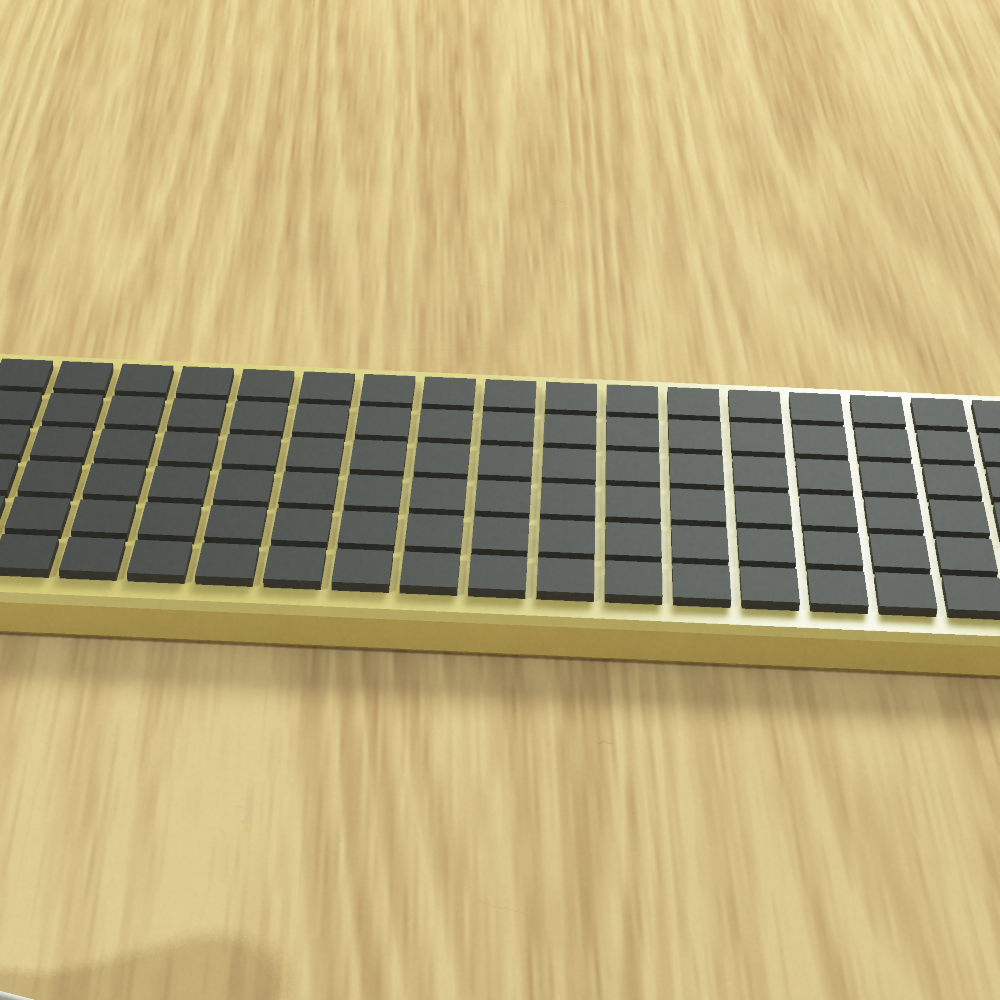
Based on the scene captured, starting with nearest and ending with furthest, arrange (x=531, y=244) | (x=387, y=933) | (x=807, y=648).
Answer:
1. (x=387, y=933)
2. (x=807, y=648)
3. (x=531, y=244)

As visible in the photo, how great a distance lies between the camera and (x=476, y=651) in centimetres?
71.4

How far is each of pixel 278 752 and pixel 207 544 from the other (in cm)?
7.6

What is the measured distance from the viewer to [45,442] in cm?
76.8

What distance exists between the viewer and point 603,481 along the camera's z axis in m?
0.764

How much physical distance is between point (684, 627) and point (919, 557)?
0.245 ft

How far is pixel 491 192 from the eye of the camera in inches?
37.26

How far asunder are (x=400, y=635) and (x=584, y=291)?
8.44 inches

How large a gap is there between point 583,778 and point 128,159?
385 mm

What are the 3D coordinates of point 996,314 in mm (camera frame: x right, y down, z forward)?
(170, -64, 881)

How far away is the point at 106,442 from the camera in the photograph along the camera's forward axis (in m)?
0.769

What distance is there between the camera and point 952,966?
2.032ft

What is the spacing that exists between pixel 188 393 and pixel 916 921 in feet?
0.951

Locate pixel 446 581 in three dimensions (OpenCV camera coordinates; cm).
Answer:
(-1.5, 2.3, 71.5)

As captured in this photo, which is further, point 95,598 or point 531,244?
point 531,244

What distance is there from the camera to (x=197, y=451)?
30.18 inches

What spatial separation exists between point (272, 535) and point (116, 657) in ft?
0.187

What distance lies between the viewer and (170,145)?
971 millimetres

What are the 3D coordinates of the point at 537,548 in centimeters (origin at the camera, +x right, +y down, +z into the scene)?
(1.1, 1.4, 73.5)

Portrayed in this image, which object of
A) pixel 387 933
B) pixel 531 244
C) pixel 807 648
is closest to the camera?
pixel 387 933

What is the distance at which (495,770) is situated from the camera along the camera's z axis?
675 millimetres

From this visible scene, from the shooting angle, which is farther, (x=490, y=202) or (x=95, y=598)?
(x=490, y=202)
